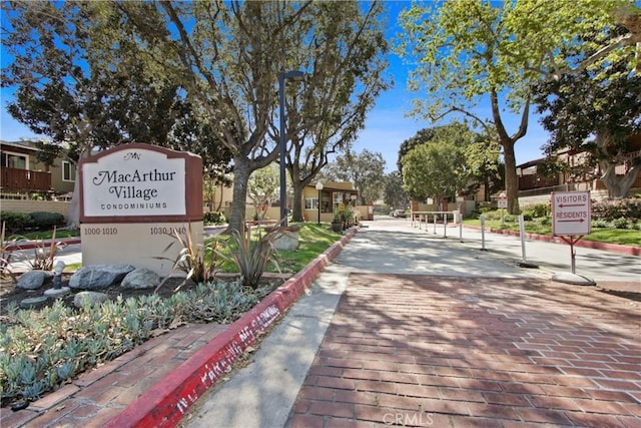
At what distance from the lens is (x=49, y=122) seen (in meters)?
17.2

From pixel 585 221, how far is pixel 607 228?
1116 centimetres

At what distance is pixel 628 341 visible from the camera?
3.55 m

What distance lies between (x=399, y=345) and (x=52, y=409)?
2836mm

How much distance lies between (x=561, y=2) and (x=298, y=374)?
10524 millimetres

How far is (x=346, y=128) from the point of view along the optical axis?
19.4 m

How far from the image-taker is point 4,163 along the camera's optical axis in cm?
2148

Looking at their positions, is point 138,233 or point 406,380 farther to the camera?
point 138,233

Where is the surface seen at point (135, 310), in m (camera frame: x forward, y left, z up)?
(3.62, 1.98, -1.03)

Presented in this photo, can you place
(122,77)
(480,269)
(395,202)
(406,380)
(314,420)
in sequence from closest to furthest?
(314,420)
(406,380)
(480,269)
(122,77)
(395,202)

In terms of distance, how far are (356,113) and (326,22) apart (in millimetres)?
5877

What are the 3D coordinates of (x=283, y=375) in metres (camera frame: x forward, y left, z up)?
(2.86, 0.31, -1.36)

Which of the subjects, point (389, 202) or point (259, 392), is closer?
point (259, 392)

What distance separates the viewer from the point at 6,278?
19.0ft

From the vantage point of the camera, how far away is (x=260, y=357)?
3199 millimetres

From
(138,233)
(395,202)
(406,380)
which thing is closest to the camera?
(406,380)

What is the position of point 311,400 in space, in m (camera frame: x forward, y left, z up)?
(2.49, 0.06, -1.37)

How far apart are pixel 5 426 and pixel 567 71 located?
497 inches

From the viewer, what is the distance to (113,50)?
11719 mm

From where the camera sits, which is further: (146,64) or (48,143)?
(48,143)

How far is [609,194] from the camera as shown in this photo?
67.9ft

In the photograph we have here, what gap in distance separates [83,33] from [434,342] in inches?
754

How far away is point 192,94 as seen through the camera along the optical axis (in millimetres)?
12242
